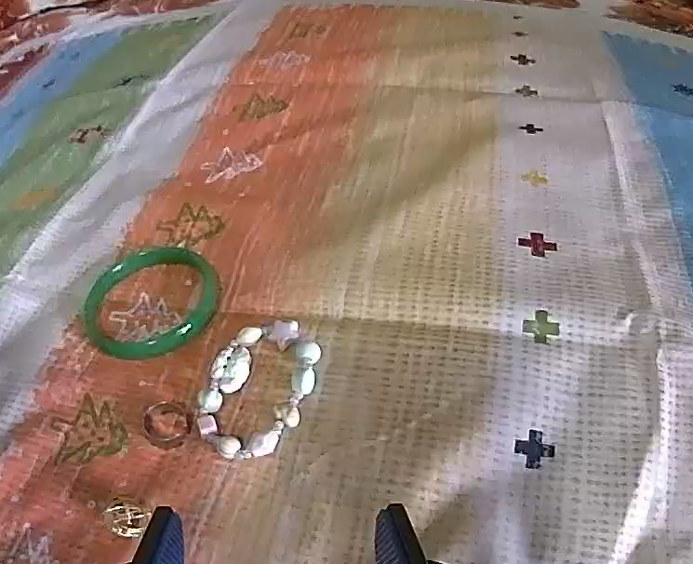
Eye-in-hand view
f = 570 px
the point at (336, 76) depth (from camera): 433 millimetres.
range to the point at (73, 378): 255 millimetres.
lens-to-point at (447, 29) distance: 486 millimetres.
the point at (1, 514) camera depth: 204 millimetres.
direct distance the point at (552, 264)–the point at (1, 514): 285 millimetres.
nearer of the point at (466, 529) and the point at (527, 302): The point at (466, 529).
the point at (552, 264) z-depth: 272 millimetres.
